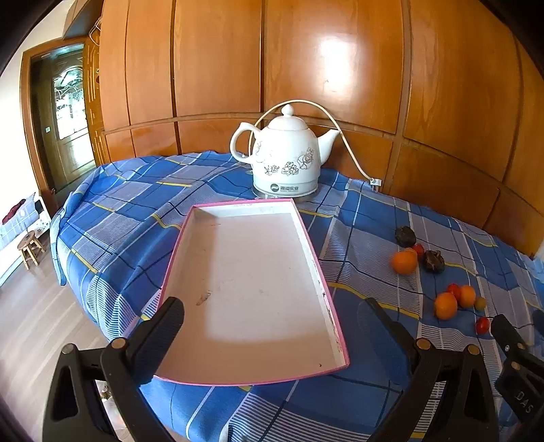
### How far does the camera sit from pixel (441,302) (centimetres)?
20.4

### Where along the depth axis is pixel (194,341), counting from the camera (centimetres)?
19.6

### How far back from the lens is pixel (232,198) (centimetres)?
44.7

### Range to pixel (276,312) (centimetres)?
22.9

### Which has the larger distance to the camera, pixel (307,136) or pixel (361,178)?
pixel (361,178)

